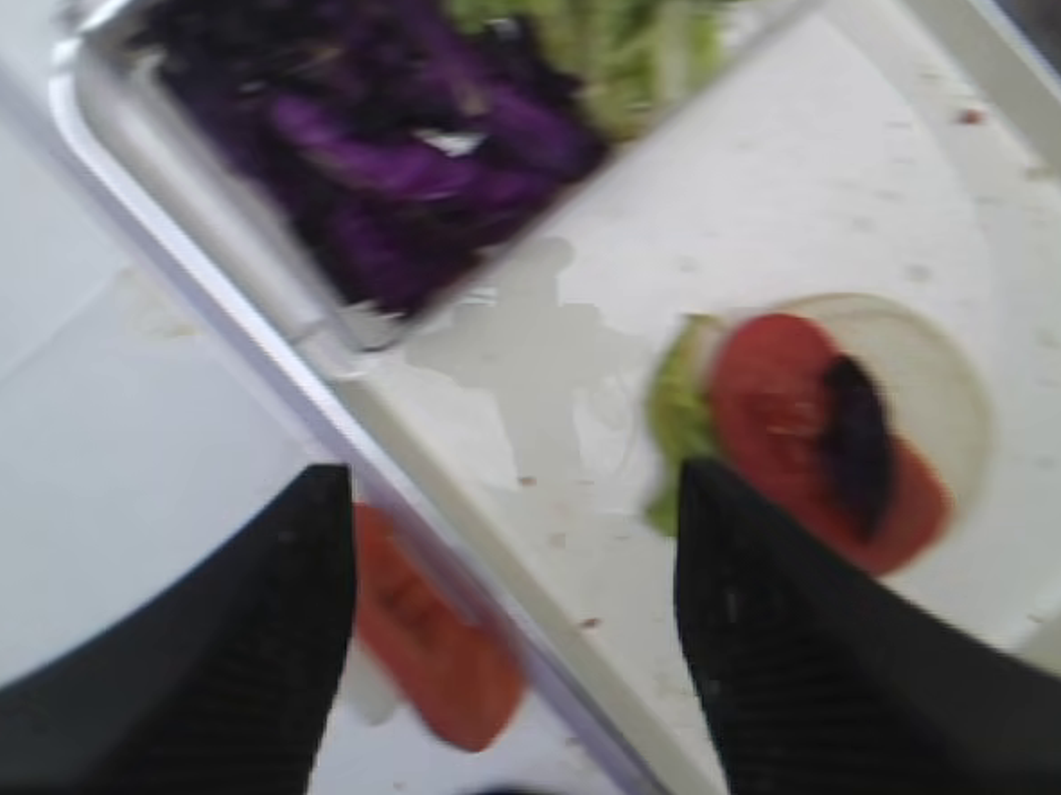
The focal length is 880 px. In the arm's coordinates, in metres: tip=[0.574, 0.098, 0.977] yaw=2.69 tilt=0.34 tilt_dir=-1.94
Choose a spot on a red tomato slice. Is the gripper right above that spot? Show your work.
Red tomato slice: at (462, 679)
Going straight down, the gripper lands at: (523, 385)
Gap right in the picture ≈ -0.020 m
Gap up in the picture ≈ -0.092 m
Picture right, in the arm's axes = (cos(yaw), sin(yaw)) = (cos(2.69), sin(2.69)) = (-0.900, 0.436)
Picture up, in the arm's axes = (-sin(yaw), cos(yaw)) = (-0.436, -0.900)
Move = gap right * picture right + gap up * picture up = -0.020 * (-0.900, 0.436) + (-0.092) * (-0.436, -0.900) = (0.058, 0.074) m
Target = tip + move = (0.574, 0.098) + (0.058, 0.074) = (0.632, 0.172) m
Length of the move = sqrt(0.058^2 + 0.074^2) = 0.094 m
Lined up (within 0.02 m)? 0.094 >= 0.02, so no
